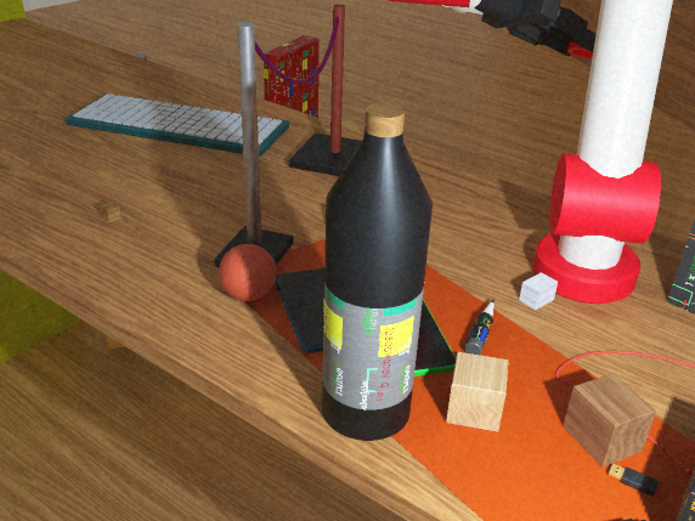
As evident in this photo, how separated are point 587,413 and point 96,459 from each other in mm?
1478

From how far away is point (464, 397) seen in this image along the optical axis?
28.12 inches

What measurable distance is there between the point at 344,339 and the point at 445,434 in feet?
0.50

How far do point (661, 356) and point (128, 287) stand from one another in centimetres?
62.2

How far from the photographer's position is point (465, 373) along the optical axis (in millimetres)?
723

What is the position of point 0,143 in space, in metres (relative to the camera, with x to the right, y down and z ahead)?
(-0.562, -0.188, 1.247)

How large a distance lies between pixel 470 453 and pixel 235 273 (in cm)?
33.2

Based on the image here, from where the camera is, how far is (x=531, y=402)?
765mm

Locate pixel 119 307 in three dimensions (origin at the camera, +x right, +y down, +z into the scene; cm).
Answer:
(-26.3, 5.5, 88.0)

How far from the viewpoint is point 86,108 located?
1.34 metres

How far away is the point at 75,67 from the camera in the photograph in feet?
5.15

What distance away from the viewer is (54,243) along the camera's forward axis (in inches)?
39.15

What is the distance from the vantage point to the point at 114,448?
74.55 inches

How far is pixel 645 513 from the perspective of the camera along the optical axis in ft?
2.13

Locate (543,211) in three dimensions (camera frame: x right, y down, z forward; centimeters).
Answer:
(28.9, -7.1, 111.4)

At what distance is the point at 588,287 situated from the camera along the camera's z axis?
2.963 ft
